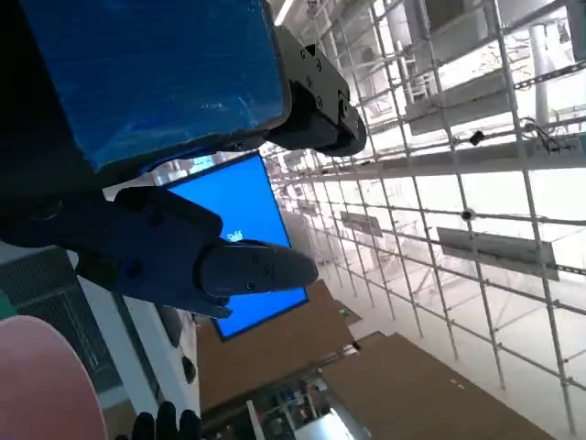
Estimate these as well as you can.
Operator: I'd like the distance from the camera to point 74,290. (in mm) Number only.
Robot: 1027
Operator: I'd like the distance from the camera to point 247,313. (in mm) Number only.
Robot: 1293
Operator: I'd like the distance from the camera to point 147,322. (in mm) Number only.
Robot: 1024
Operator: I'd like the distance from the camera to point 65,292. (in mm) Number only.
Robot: 1023
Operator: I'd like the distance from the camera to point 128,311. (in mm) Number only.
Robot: 1022
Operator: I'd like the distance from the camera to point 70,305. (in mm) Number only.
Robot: 1032
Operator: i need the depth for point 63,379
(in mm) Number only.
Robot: 330
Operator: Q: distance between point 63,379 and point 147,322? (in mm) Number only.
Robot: 736
